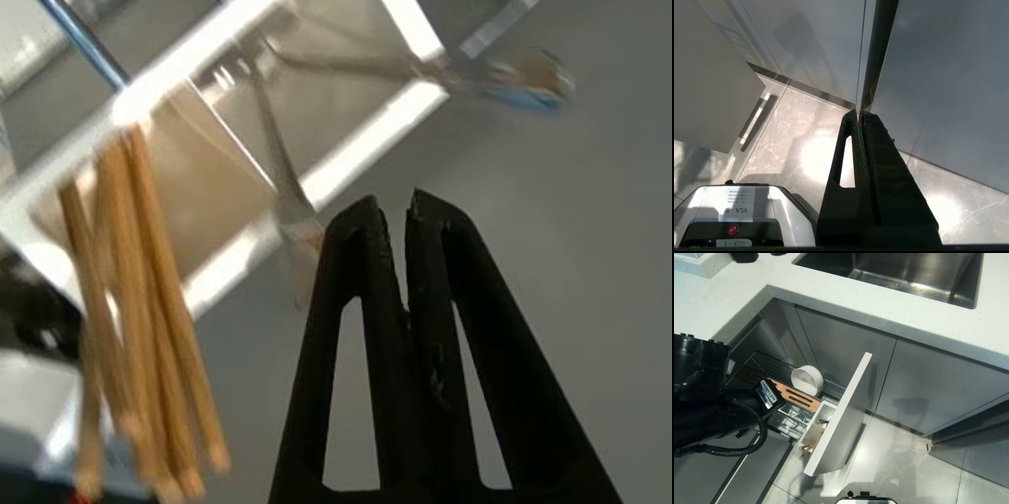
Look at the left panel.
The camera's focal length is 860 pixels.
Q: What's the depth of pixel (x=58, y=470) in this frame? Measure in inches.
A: In camera coordinates, pixel (x=58, y=470) has a depth of 28.3 in.
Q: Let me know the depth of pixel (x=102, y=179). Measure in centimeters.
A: The estimated depth of pixel (x=102, y=179) from the camera is 34.7 cm.
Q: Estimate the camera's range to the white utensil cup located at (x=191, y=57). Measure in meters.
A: Measured from the camera, the white utensil cup located at (x=191, y=57) is 0.351 m away.
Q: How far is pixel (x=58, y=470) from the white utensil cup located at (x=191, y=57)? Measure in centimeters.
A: The estimated distance from the white utensil cup located at (x=191, y=57) to pixel (x=58, y=470) is 48.6 cm.
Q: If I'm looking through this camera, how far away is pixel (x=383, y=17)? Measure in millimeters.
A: The camera sees pixel (x=383, y=17) at a depth of 391 mm.
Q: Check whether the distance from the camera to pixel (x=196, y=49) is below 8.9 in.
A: No.
